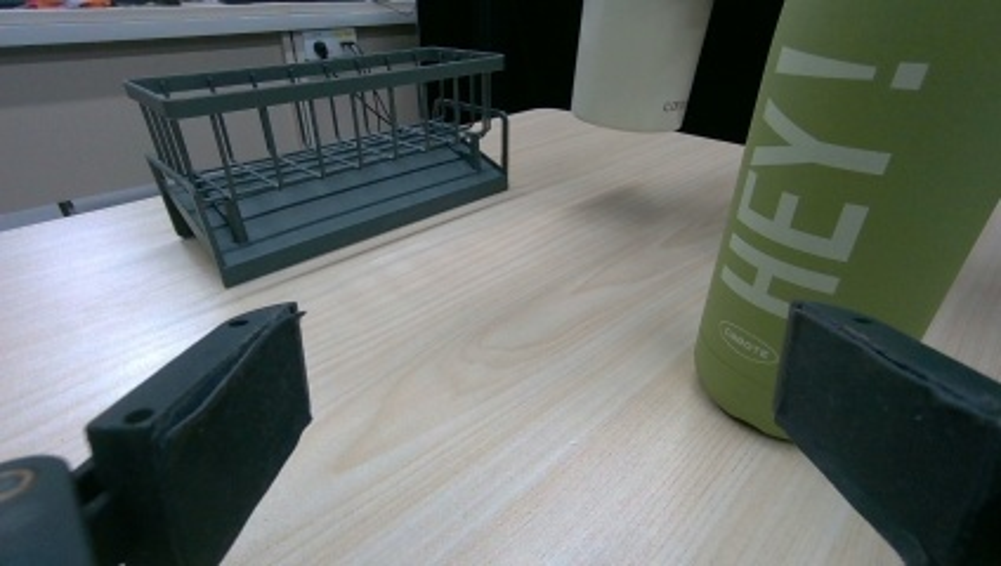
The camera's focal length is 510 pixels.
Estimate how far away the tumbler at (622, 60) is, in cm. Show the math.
True size ~ 7.4 cm
Opposite edges: (576, 55), (696, 69)
Apparent size = sqrt((696 - 576)**2 + (69 - 55)**2) = 121 px
Distance = focal length * true size / apparent size = 510 * 7.4 / 121 = 31.2 cm
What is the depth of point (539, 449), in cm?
18.9
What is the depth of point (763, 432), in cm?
19.5
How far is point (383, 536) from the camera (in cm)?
15.9
